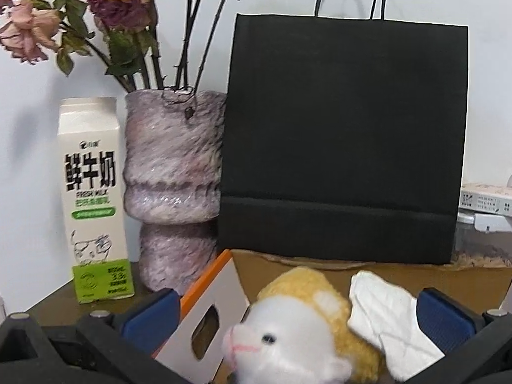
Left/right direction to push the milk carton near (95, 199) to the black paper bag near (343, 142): right.
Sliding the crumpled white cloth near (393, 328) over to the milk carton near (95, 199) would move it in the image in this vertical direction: up.
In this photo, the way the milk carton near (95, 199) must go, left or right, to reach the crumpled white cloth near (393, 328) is right.
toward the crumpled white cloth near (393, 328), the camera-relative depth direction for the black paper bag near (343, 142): closer
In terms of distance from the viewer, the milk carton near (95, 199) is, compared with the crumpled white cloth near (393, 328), farther.
